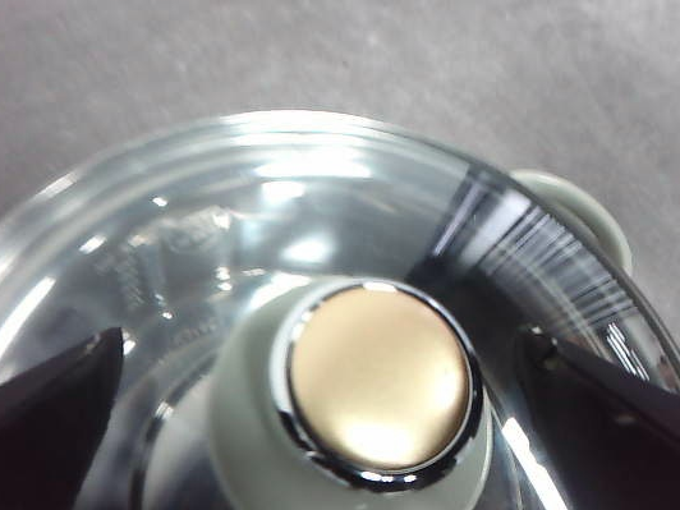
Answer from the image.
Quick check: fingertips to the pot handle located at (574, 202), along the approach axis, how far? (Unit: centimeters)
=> Approx. 13.2 cm.
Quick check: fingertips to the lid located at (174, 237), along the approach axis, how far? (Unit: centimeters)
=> Approx. 8.3 cm.
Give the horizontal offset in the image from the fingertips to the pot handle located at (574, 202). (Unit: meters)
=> Right by 0.113 m.
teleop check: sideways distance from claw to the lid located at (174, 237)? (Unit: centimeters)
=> Left by 5.4 cm.
